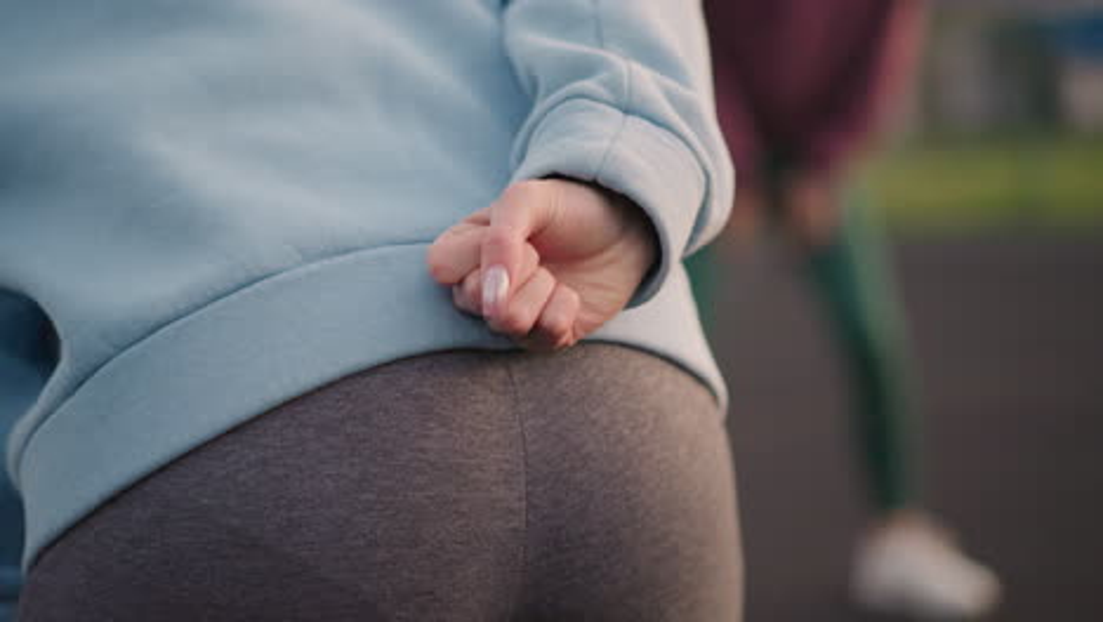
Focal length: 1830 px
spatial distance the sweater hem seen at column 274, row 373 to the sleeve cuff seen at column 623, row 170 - 19.8 centimetres
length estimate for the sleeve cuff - 9.3 centimetres
